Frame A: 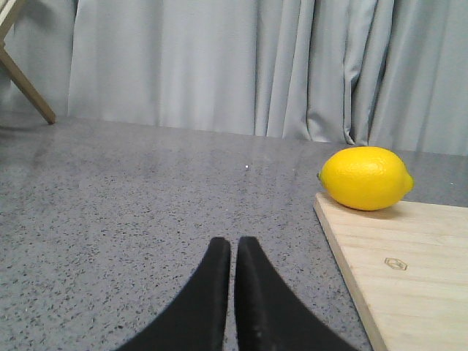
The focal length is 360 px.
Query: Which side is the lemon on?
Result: right
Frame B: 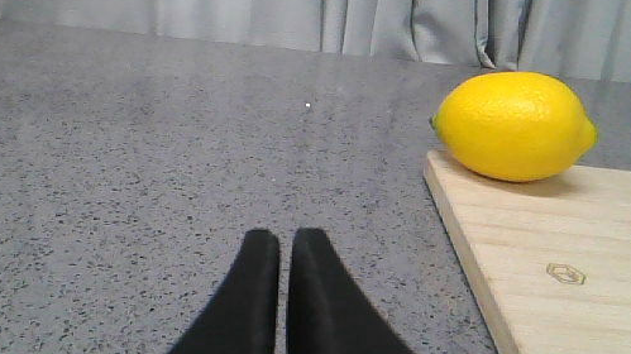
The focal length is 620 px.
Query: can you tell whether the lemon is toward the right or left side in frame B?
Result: right
